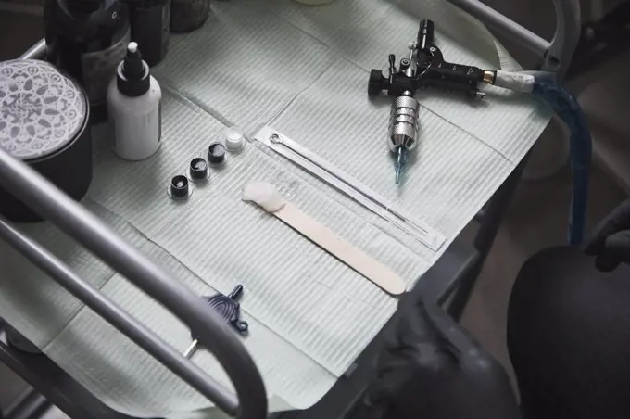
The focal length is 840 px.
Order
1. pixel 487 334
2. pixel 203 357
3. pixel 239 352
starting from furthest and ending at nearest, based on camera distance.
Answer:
pixel 487 334 > pixel 203 357 > pixel 239 352

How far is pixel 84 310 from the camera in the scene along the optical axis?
2.38 feet

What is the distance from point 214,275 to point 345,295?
12 cm

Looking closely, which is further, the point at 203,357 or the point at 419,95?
the point at 419,95

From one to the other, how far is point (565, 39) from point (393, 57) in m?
0.18

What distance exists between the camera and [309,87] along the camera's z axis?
2.92 ft

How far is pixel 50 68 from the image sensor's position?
744 millimetres

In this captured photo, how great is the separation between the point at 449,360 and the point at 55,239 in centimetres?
37

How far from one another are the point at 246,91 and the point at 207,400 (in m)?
0.34

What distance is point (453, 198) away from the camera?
32.9 inches

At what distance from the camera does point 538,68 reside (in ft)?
3.14

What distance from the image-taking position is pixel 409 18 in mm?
967

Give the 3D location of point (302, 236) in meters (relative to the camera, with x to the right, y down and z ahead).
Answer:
(-0.01, 0.03, 0.79)

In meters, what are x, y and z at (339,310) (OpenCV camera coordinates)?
(0.02, 0.09, 0.75)

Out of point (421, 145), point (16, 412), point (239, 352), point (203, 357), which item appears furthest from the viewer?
point (16, 412)

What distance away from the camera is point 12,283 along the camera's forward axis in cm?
73

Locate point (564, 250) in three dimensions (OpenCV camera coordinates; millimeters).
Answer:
(260, 43, 869)

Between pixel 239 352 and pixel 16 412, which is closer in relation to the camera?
pixel 239 352

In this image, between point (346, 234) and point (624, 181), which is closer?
point (346, 234)

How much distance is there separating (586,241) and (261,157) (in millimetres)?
368

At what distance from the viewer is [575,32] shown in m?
0.87

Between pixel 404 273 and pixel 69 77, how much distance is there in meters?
0.35

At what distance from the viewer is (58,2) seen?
28.4 inches
